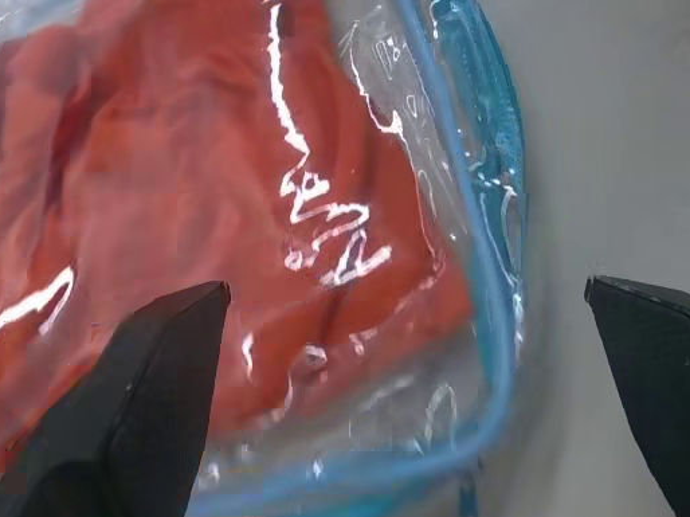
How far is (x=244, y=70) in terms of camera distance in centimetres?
18.4

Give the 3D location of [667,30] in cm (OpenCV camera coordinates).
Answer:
(10.6, -7.5, 17.1)

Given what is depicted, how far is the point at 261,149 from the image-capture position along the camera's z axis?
6.67 inches

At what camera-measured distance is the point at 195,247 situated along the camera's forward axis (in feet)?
0.529

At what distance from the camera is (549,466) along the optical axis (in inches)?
5.44

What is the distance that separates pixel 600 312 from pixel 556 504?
6.6 cm

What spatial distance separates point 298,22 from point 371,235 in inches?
3.50

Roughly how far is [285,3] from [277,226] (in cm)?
8.9

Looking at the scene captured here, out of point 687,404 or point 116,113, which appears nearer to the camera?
point 687,404

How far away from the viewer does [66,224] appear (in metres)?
0.178

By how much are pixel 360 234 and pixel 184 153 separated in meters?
0.070

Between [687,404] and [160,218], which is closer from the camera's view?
[687,404]

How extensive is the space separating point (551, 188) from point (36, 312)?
166 millimetres

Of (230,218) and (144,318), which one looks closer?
(144,318)

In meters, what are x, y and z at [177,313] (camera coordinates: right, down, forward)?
(-0.024, 0.008, 0.077)

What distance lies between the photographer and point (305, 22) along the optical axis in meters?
0.186

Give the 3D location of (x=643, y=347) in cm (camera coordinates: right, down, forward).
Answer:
(4.8, 1.4, 8.4)

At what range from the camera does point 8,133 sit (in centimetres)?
19.3

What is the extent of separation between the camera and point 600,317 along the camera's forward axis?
9.8cm

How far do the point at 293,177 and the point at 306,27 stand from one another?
61 millimetres

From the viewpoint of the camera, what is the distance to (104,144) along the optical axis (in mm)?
186
